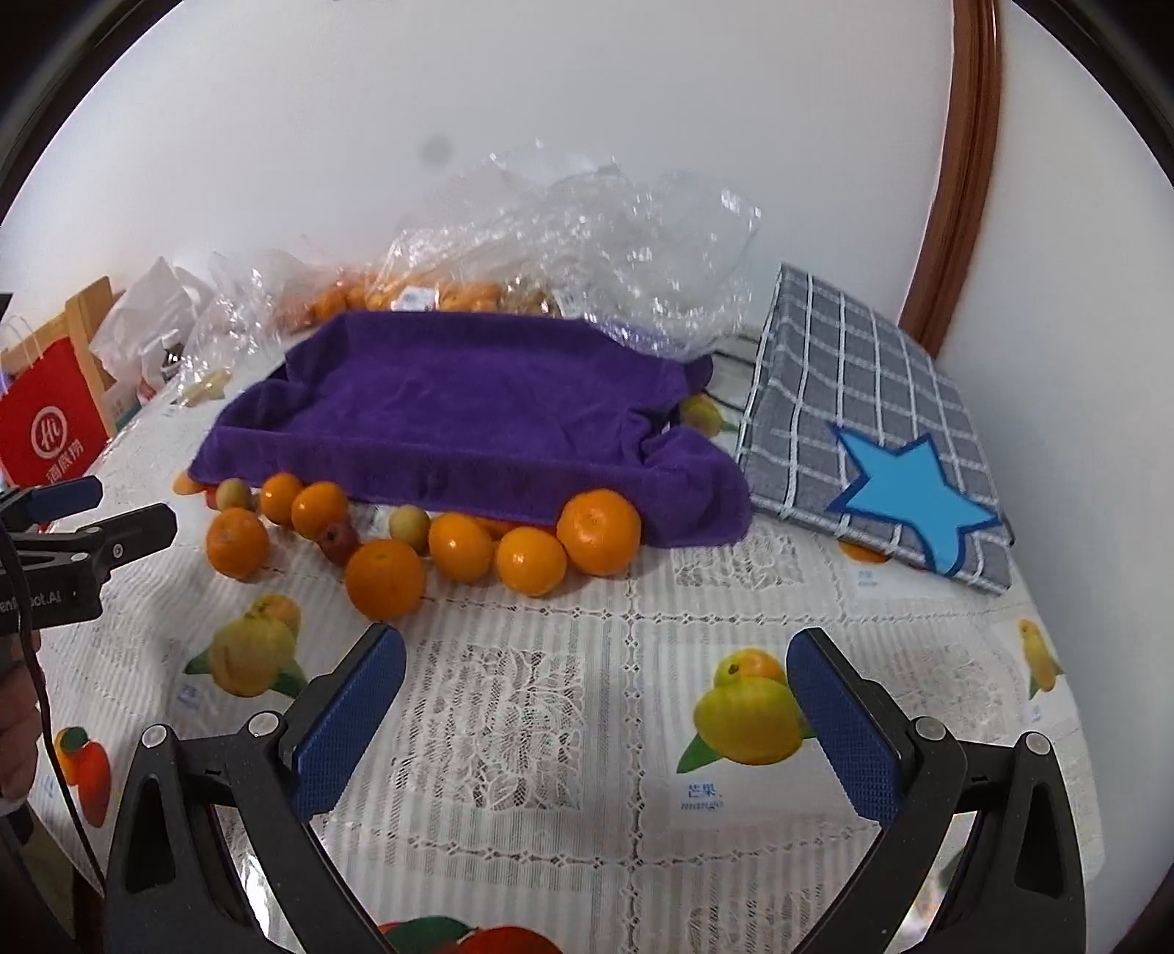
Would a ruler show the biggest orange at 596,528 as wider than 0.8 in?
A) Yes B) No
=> A
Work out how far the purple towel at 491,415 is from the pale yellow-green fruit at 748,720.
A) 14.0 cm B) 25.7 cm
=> B
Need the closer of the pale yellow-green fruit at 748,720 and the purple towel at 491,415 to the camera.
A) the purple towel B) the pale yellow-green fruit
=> B
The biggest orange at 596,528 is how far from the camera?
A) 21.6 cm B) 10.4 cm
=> A
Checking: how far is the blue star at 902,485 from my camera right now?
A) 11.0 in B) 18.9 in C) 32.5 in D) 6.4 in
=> A
